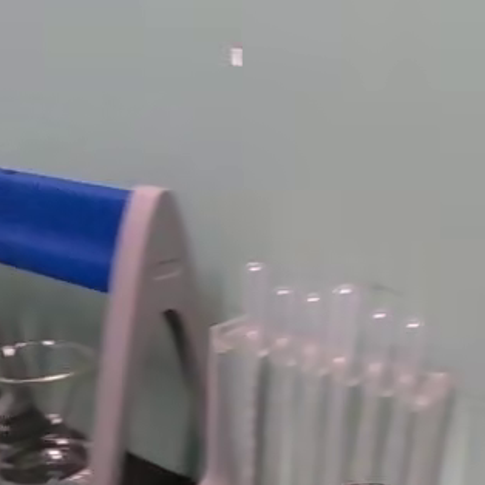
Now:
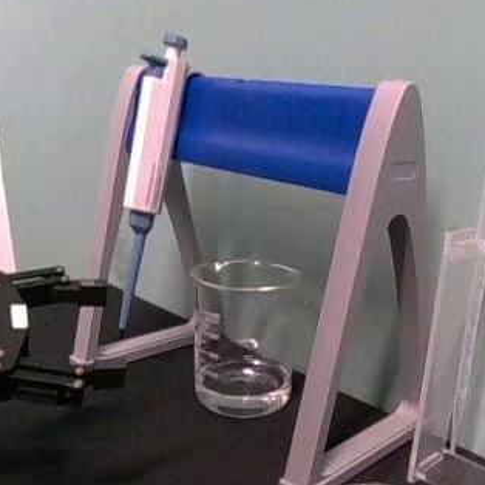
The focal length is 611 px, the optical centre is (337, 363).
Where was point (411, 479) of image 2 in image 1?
out of view
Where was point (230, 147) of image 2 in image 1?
[1, 239]
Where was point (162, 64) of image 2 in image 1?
out of view
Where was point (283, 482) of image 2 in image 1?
out of view
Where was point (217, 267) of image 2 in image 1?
[6, 352]
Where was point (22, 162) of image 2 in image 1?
out of view
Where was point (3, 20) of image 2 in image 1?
out of view
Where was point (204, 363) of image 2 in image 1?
out of view
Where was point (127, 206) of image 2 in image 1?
out of view
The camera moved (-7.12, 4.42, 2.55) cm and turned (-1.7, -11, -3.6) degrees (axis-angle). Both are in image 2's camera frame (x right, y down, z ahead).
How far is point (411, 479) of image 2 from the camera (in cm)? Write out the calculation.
Match in image 1: out of view, so can't triangulate
Depth ≈ 45.2 cm
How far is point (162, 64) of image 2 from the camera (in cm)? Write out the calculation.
Match in image 1: out of view, so can't triangulate
Depth ≈ 45.7 cm
